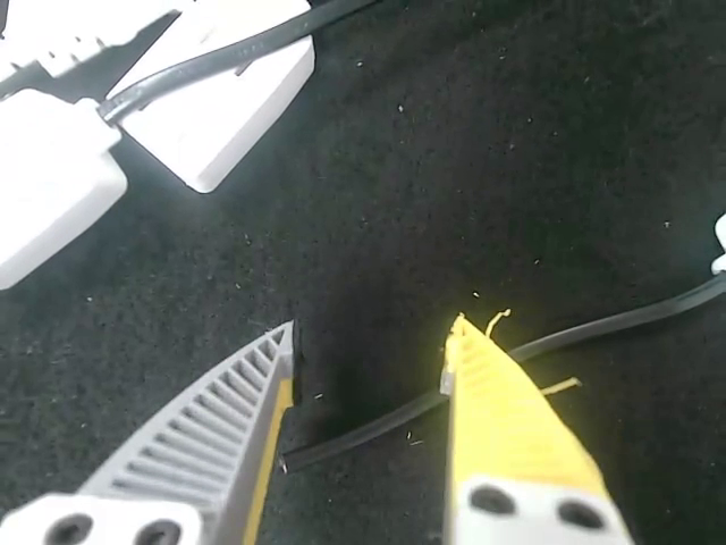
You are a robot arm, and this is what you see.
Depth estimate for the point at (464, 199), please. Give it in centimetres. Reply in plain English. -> From where the picture was taken, the point at (464, 199) is about 15.1 cm away.
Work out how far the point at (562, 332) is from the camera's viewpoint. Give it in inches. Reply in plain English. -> From the lens, the point at (562, 332) is about 5.9 in away.
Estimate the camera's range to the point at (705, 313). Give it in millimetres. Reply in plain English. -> The range from the camera to the point at (705, 313) is 150 mm.
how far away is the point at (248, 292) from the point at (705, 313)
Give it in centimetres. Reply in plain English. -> The vector from the point at (705, 313) to the point at (248, 292) has a length of 13.2 cm.
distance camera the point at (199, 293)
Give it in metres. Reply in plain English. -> The range from the camera to the point at (199, 293) is 0.147 m.
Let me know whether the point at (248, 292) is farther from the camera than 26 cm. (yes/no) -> no
